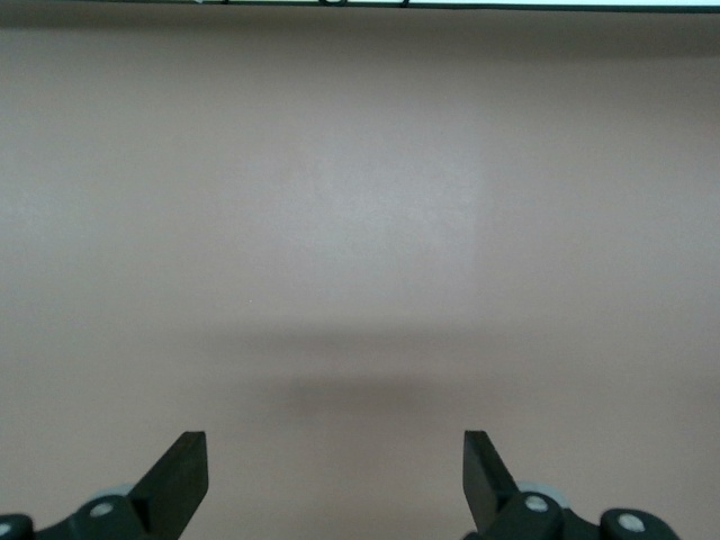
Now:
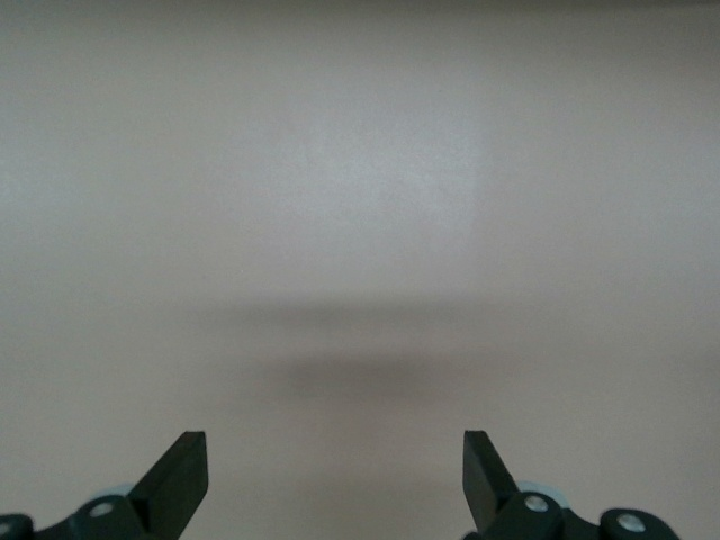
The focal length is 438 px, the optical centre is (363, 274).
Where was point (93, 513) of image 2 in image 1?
on the gripper
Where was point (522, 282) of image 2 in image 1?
[521, 315]
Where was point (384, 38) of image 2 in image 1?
[390, 84]
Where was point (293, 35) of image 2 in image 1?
[305, 80]
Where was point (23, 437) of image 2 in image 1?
[28, 459]
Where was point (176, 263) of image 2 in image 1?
[187, 291]
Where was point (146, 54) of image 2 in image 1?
[168, 95]
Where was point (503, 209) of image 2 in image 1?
[502, 245]
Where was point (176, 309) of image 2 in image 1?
[185, 336]
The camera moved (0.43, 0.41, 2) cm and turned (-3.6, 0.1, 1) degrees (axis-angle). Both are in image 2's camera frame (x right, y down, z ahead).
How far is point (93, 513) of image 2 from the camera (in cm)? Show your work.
Match in image 1: it moves with the camera, so can't triangulate
Depth ≈ 10.2 cm
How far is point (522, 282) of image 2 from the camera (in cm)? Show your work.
Match in image 1: (521, 315)
Lens distortion: small
Without the rotation = (521, 315) rotated by (3.6, -0.1, -1) degrees = (520, 285)
Disparity in y = 285 - 282 = 3 px, too small to triangulate
Depth ≈ 51.2 cm
